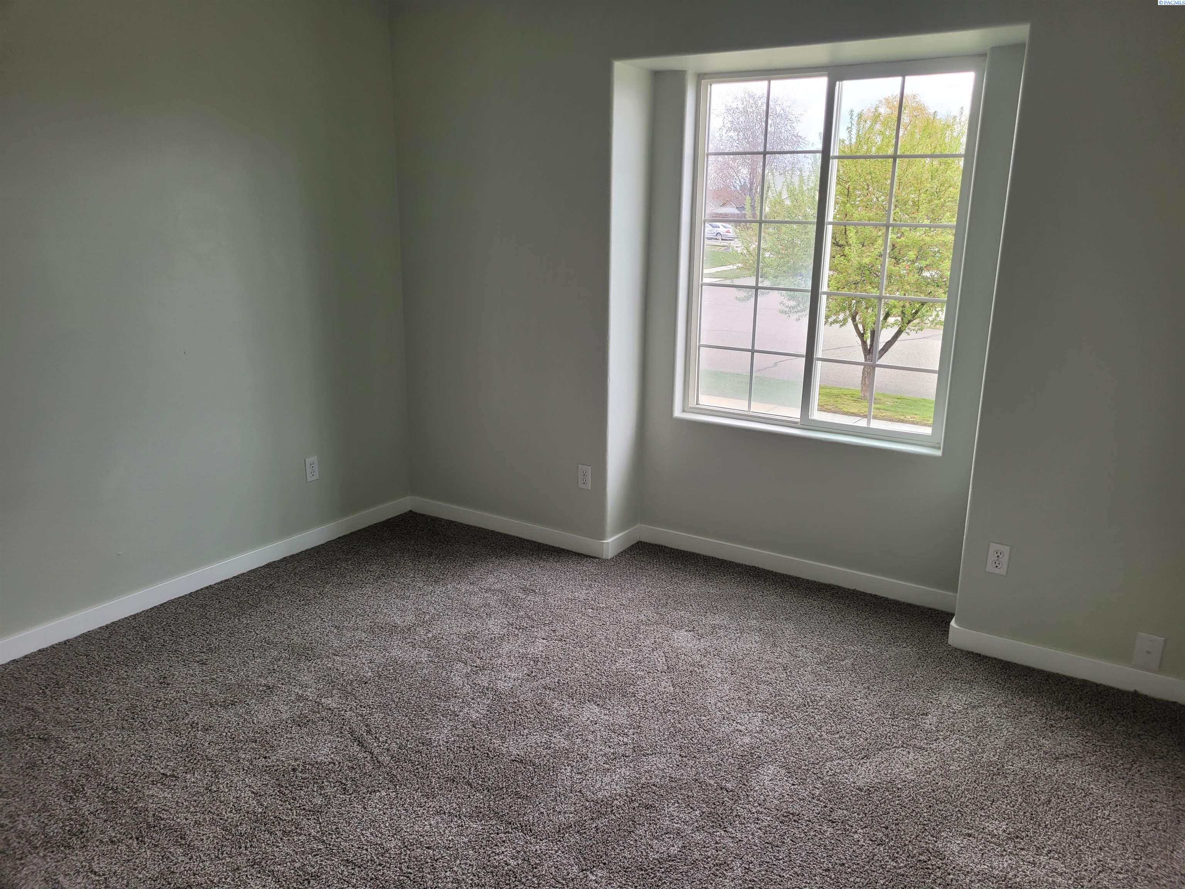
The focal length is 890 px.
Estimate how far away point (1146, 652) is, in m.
3.05
